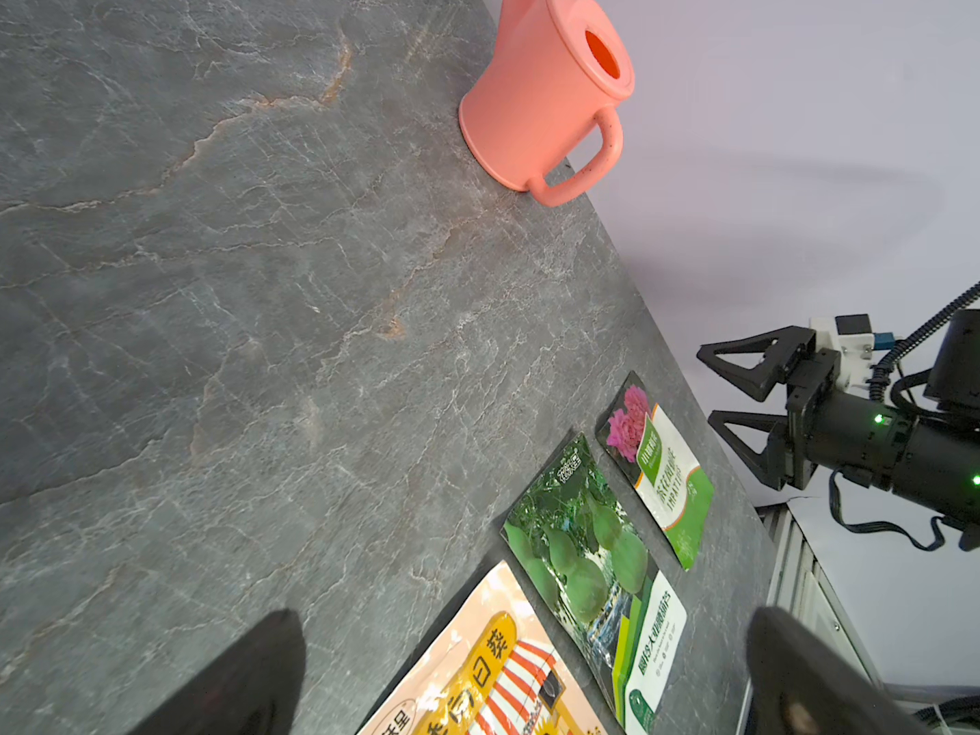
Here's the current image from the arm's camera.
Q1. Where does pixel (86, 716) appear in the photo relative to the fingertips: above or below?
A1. below

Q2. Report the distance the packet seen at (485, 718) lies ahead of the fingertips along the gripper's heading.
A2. 7.9 centimeters

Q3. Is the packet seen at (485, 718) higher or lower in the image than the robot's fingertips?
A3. lower

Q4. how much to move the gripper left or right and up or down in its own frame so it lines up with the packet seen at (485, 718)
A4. 1.7 centimeters left; 17.5 centimeters down

